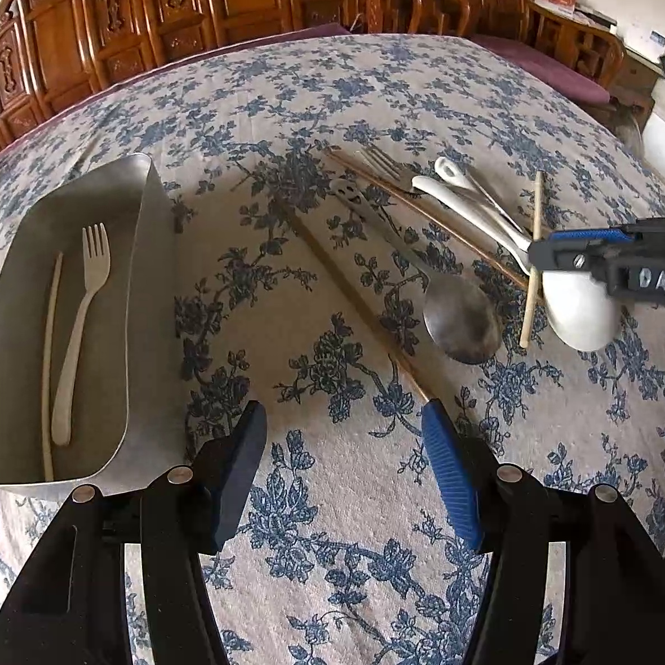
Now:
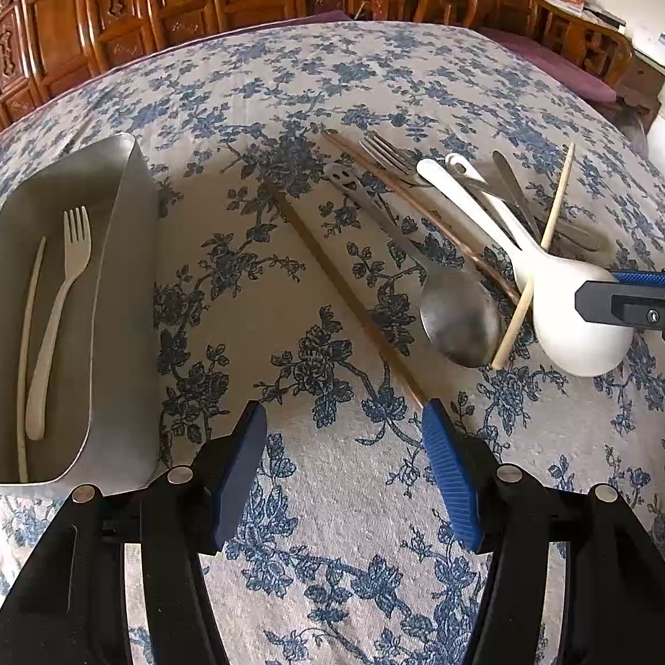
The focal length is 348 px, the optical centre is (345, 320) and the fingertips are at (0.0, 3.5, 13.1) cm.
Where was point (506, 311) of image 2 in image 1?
[503, 312]
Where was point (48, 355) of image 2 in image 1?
[73, 365]
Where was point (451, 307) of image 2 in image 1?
[452, 310]
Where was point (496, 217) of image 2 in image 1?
[492, 224]
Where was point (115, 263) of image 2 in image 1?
[139, 277]
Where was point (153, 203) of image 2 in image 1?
[169, 219]
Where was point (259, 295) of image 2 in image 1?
[275, 304]
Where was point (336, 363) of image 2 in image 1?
[348, 364]
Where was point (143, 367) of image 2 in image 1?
[166, 374]
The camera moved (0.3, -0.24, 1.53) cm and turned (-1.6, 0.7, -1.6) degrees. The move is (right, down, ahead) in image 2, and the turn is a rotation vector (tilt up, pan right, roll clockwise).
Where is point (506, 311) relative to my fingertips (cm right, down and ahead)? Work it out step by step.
Same point in image 1: (503, 312)
Lens distortion: small
Without the rotation = (503, 312) rotated by (1.6, -0.7, 1.6) degrees = (498, 307)
Parallax in x = 498 - 506 = -8 px, too small to triangulate
Estimated depth: about 17.1 cm
Right of the camera: about 8.6 cm
Down from the camera: about -0.5 cm
Offset = (right, down, depth) - fingertips = (8.6, -0.5, 17.1) - (0.0, 3.5, 13.1) = (8.6, -4.0, 4.0) cm
Between the fingers? no
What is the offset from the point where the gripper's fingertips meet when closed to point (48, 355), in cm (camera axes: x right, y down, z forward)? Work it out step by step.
Same point in image 1: (73, 365)
Lens distortion: too large to triangulate
Estimated depth: about 14.2 cm
Right of the camera: about -16.8 cm
Down from the camera: about 2.0 cm
Offset = (right, down, depth) - fingertips = (-16.8, 2.0, 14.2) - (0.0, 3.5, 13.1) = (-16.8, -1.5, 1.1) cm
Between the fingers? no
